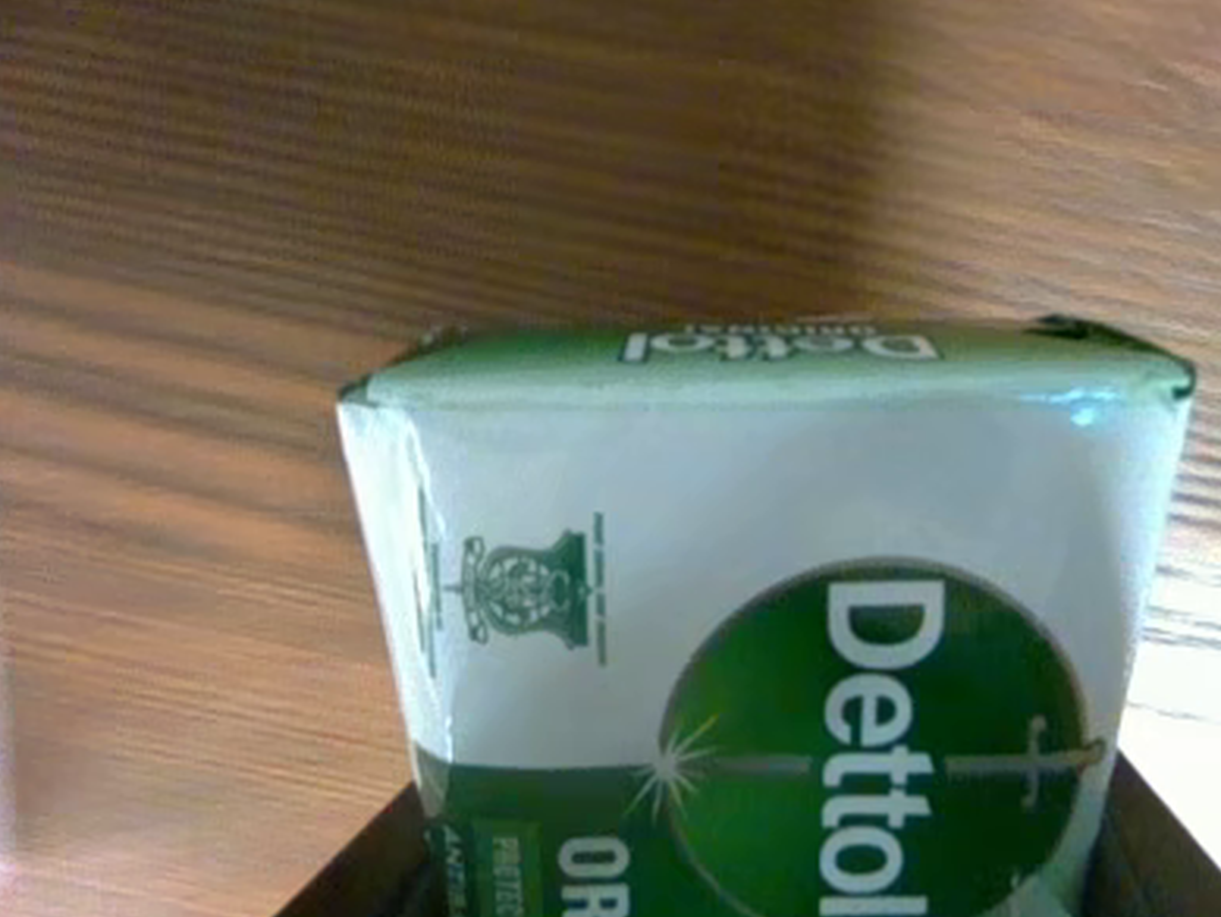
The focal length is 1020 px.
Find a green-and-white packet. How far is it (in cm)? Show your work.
Pixel: (764, 548)
Opposite edges: (393, 654), (1131, 654)
Apparent span = 1131 - 393 = 738 px
Actual span ≈ 4.7 cm
Depth = focal length · actual span / apparent span = 1020 · 4.7 / 738 = 6.5 cm
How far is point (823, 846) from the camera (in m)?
0.066
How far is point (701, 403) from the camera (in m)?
0.060
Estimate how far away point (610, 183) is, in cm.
11.9
